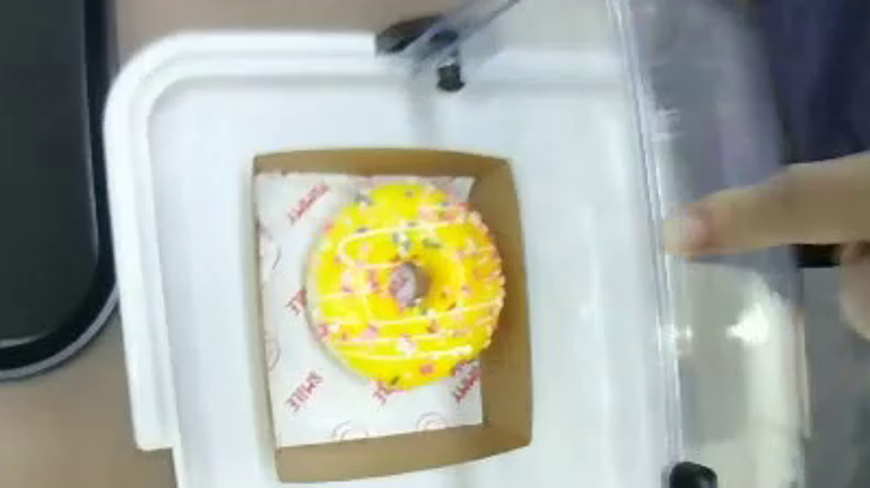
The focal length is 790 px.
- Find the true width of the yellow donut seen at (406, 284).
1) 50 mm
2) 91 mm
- 2) 91 mm
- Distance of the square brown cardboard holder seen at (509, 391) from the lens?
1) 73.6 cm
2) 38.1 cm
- 2) 38.1 cm
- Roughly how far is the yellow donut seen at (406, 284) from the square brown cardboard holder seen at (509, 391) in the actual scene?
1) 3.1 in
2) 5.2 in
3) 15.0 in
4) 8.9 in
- 1) 3.1 in
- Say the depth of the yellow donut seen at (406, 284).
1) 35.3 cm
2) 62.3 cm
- 1) 35.3 cm
